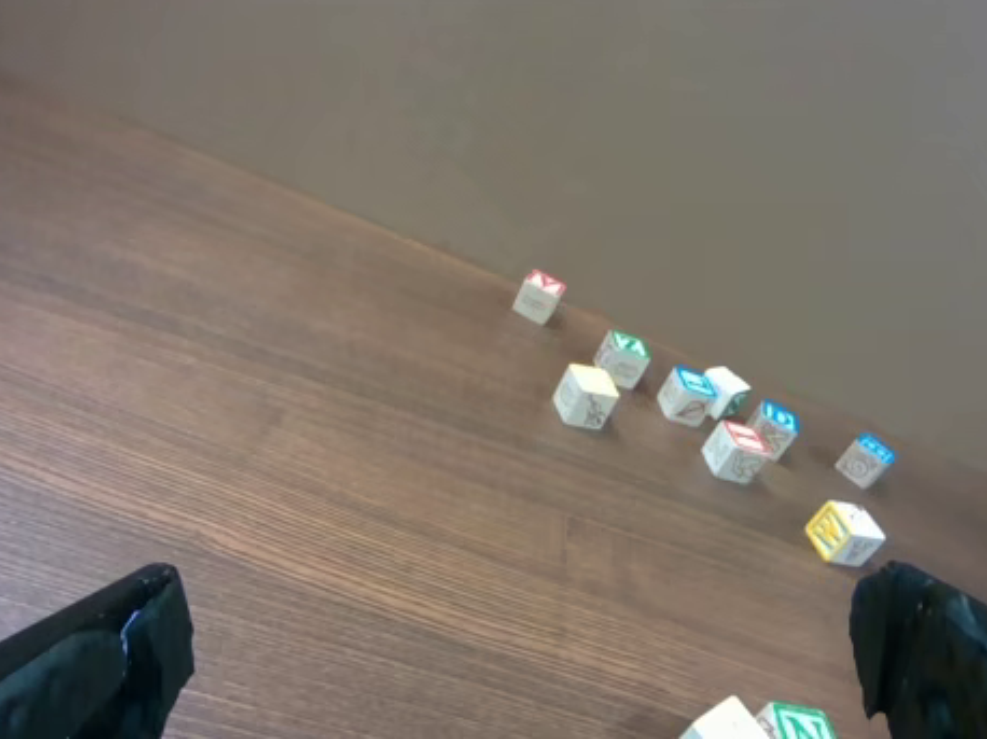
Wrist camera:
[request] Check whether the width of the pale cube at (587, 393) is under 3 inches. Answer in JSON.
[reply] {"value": true}
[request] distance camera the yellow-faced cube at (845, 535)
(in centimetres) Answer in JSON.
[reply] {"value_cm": 44.6}
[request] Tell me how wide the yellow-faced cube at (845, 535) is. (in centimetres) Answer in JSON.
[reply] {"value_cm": 4.2}
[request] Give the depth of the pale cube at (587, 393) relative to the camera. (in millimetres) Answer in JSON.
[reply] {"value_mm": 458}
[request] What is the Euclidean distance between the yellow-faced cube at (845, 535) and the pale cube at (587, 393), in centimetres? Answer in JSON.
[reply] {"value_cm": 18.9}
